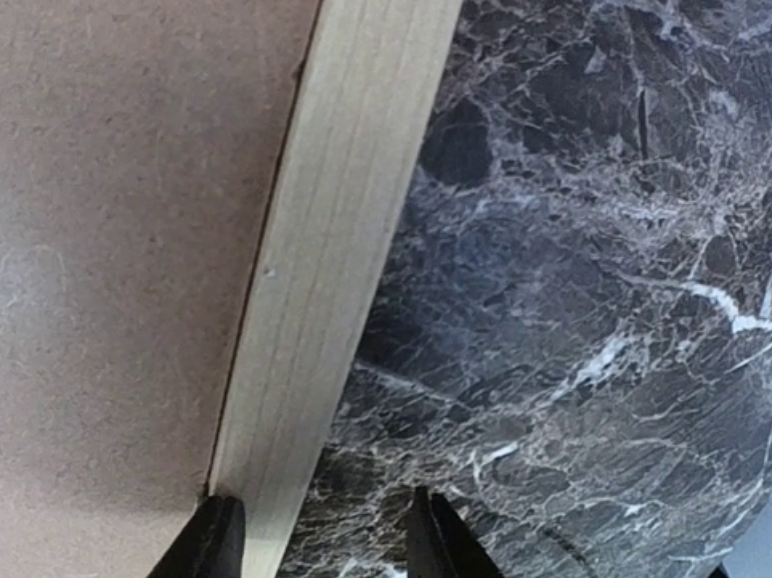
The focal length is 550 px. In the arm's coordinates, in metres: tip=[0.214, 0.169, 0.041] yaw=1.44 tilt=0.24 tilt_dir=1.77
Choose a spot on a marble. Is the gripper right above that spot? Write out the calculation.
Marble: pixel (602, 358)
Where the gripper would land: (318, 499)
Gap right in the picture ≈ 0.086 m
Gap up in the picture ≈ 0.001 m
Picture right, in the arm's axes = (cos(yaw), sin(yaw)) = (cos(1.44), sin(1.44)) = (0.130, 0.991)
Picture up, in the arm's axes = (-sin(yaw), cos(yaw)) = (-0.991, 0.130)
Move = gap right × picture right + gap up × picture up = 0.086 × (0.130, 0.991) + 0.001 × (-0.991, 0.130) = (0.010, 0.085) m
New position = tip + move = (0.214, 0.169) + (0.010, 0.085) = (0.224, 0.254) m
Length of the move = √(0.010² + 0.085²) = 0.086 m
Lined up (within 0.02 m)? 0.086 ≥ 0.02, so no
